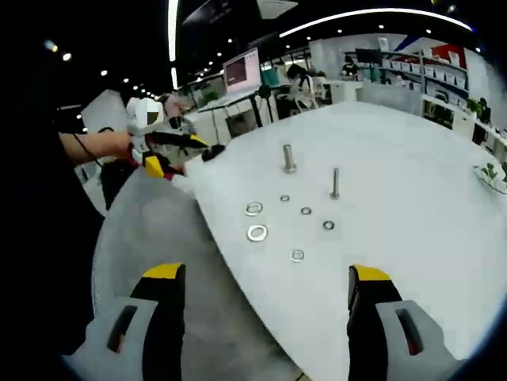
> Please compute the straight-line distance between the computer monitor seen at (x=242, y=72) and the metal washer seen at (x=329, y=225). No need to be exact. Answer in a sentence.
The actual distance between the computer monitor seen at (x=242, y=72) and the metal washer seen at (x=329, y=225) is close to 95 centimeters.
